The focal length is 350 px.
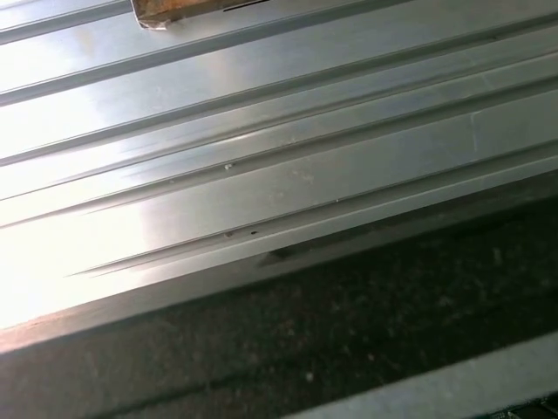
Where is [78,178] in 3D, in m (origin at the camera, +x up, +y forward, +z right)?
(0.021, 0.210, -0.122)

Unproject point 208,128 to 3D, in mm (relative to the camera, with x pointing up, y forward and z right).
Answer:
(52, 213, -43)

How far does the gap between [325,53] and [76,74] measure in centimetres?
15.4

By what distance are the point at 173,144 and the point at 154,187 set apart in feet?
0.094

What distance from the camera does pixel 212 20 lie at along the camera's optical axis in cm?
21.4

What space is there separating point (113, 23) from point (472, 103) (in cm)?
22.9

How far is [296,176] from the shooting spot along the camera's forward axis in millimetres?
217

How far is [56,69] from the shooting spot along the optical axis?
21.1 centimetres

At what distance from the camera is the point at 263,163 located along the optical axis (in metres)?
0.216

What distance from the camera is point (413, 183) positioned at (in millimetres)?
217

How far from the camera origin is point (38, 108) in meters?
0.210

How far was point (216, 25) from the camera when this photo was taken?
0.703ft

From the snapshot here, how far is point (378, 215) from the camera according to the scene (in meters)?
0.217

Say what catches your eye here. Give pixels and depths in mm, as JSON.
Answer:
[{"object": "table", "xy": [262, 175], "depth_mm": 216}]

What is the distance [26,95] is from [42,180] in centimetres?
5.3
